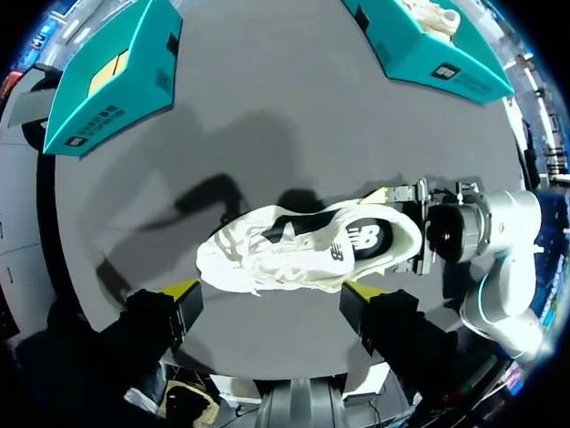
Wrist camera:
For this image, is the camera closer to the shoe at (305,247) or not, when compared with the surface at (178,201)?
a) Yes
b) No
a
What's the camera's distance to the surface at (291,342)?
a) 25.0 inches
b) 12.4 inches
b
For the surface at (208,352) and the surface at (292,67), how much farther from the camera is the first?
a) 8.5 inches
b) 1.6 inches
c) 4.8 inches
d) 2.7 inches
d
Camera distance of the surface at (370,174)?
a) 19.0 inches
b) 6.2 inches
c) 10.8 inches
c
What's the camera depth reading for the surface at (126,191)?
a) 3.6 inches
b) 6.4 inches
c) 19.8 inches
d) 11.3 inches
d
